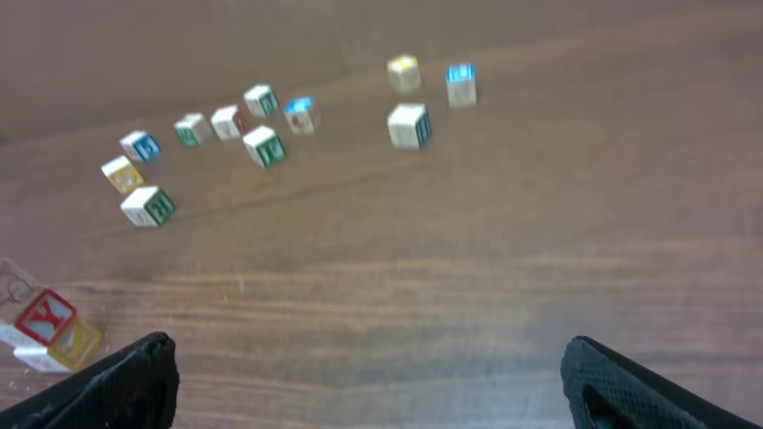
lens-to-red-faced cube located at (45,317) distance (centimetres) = 26
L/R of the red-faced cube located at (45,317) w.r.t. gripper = left
